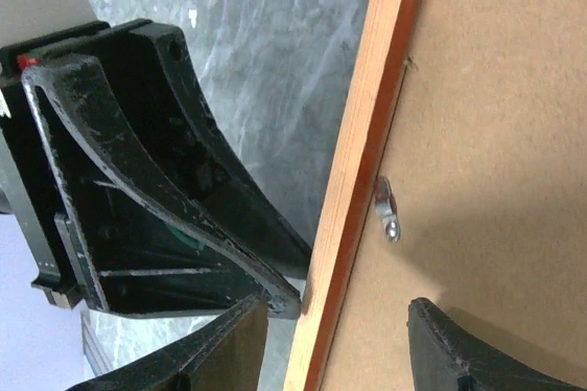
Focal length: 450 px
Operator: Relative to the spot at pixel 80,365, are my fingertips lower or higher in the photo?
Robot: Higher.
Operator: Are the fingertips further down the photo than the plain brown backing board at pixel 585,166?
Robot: Yes.
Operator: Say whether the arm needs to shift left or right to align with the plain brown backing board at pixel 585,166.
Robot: Right!
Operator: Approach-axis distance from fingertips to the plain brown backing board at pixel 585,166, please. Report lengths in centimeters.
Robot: 0.8 cm.
